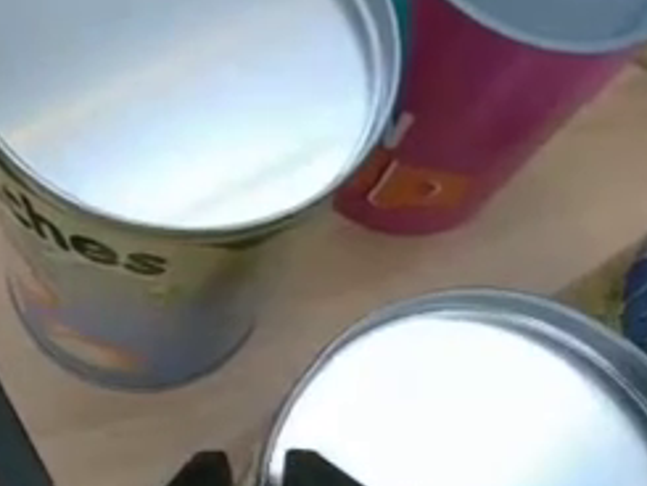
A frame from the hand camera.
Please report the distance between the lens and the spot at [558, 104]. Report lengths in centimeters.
18.5 cm
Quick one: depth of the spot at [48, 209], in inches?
4.7 in
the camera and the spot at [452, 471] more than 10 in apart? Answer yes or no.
No
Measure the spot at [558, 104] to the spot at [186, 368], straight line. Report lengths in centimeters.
9.5 cm
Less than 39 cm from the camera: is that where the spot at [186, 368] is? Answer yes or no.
Yes
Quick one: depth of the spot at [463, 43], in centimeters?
17.0 cm
